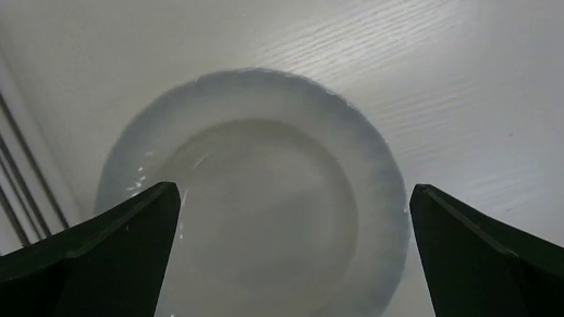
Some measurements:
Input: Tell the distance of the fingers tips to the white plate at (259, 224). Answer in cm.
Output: 13.6 cm.
